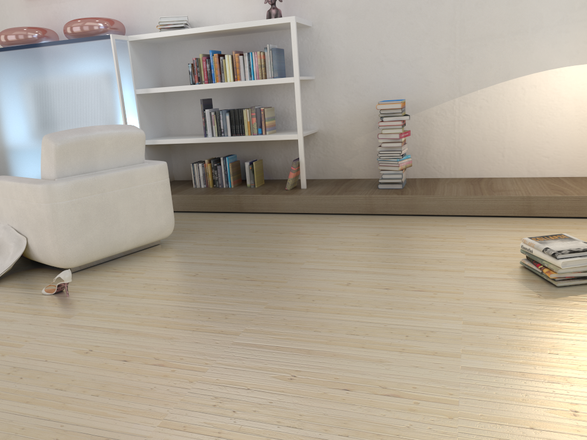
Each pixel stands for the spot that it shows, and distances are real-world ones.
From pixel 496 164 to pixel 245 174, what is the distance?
2.31 metres

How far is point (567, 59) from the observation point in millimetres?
3896

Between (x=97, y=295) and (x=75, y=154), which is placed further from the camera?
(x=75, y=154)

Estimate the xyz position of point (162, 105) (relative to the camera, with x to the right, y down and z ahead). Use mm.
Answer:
(-1307, -1141, 5071)

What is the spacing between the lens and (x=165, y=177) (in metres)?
3.46

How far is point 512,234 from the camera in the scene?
3279 millimetres

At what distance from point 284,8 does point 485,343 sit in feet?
11.6

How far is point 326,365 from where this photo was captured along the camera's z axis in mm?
1888

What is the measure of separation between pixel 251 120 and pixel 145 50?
1.30 m

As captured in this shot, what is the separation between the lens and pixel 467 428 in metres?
1.50

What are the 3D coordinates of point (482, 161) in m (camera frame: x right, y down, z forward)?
(1.60, -0.50, 4.28)

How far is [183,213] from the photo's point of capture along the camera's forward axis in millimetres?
4485

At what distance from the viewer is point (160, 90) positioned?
458cm

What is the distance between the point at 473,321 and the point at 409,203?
1.80 meters

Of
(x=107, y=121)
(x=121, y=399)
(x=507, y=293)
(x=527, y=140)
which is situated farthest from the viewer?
(x=107, y=121)

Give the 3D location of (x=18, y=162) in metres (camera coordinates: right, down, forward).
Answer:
(-2.73, -0.57, 5.04)

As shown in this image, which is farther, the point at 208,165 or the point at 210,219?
the point at 208,165

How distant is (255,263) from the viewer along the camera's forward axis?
10.1 feet

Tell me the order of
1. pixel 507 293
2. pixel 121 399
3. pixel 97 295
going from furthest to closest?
1. pixel 97 295
2. pixel 507 293
3. pixel 121 399

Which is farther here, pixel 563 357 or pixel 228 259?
pixel 228 259

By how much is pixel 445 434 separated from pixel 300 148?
309 centimetres

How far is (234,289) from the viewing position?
268 centimetres

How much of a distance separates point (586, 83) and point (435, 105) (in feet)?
3.66
